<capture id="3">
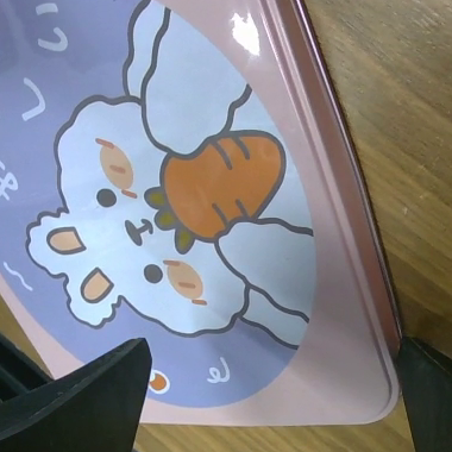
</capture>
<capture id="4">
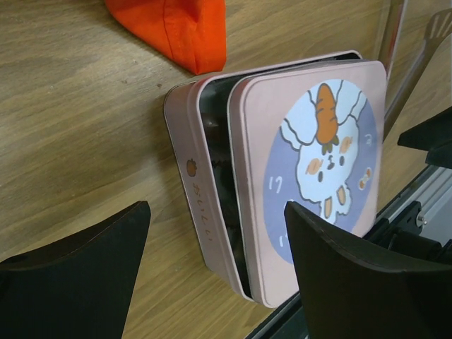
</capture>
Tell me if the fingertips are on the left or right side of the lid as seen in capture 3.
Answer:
right
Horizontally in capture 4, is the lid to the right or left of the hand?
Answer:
right
